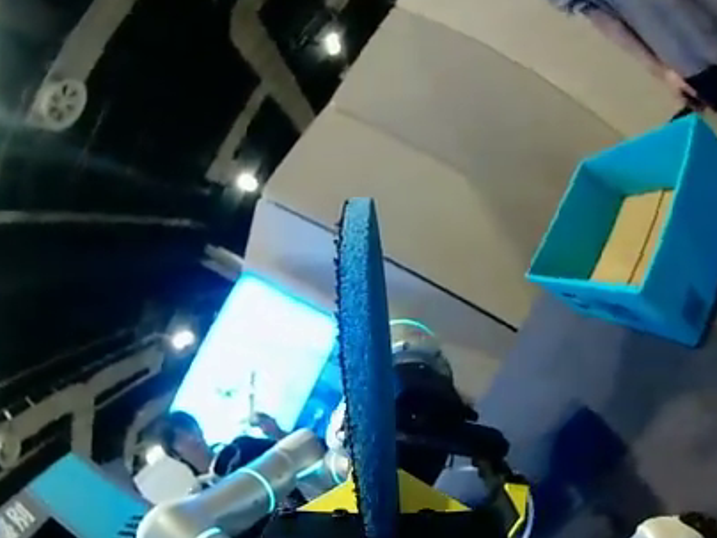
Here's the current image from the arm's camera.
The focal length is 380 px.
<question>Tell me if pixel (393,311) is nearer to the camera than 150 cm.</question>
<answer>No</answer>
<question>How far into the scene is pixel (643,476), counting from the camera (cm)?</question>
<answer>30.7 cm</answer>
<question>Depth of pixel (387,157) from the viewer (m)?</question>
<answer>1.997 m</answer>
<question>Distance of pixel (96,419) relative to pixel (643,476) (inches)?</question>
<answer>260.1 in</answer>
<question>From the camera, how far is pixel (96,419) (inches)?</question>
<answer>180.3 in</answer>
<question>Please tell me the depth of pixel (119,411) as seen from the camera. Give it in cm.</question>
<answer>496.1 cm</answer>
